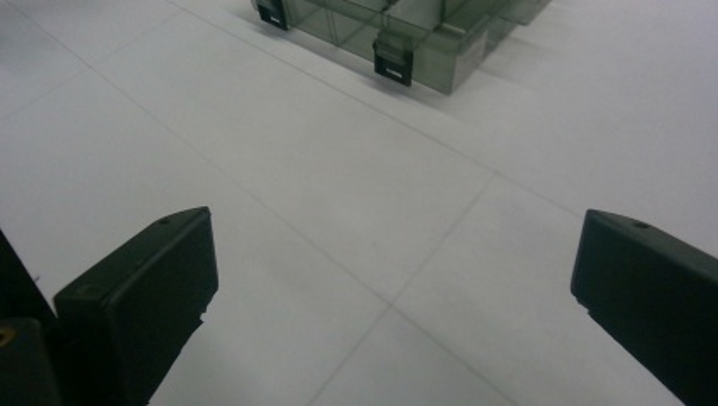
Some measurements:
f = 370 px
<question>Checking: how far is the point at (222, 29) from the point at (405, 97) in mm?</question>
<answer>about 173 millimetres</answer>
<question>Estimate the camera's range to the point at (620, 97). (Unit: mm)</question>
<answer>about 220 millimetres</answer>
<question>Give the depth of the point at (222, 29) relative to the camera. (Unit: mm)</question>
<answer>about 301 millimetres</answer>
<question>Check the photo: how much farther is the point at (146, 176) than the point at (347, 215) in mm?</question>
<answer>about 30 millimetres</answer>
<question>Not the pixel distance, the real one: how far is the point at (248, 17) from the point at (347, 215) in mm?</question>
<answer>about 214 millimetres</answer>
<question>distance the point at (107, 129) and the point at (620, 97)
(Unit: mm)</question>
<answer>about 333 millimetres</answer>
